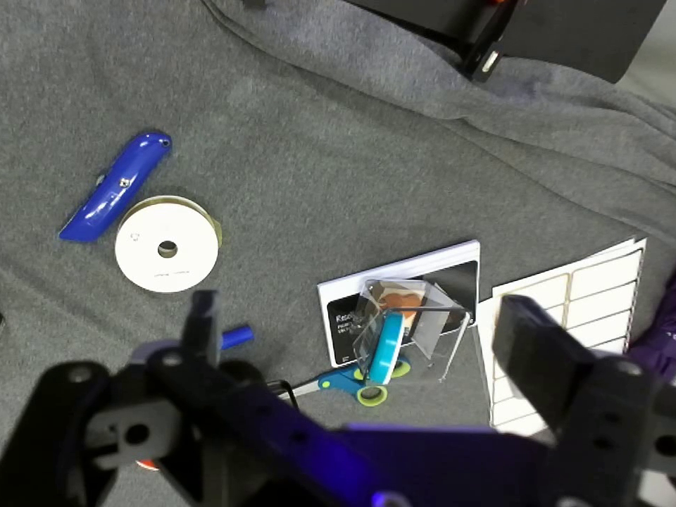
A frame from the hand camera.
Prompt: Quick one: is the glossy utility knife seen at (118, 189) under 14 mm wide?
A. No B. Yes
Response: A.

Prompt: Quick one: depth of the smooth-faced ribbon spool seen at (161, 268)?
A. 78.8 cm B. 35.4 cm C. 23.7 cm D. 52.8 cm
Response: D.

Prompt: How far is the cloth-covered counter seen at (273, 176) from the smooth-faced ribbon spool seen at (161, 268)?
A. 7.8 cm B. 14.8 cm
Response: B.

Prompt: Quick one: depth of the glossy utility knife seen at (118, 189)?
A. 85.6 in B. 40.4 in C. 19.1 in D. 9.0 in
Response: C.

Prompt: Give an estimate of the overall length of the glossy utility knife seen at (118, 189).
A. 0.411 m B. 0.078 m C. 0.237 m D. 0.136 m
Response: D.

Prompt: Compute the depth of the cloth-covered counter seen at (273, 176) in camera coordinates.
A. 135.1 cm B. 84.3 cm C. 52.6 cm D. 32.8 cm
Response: C.

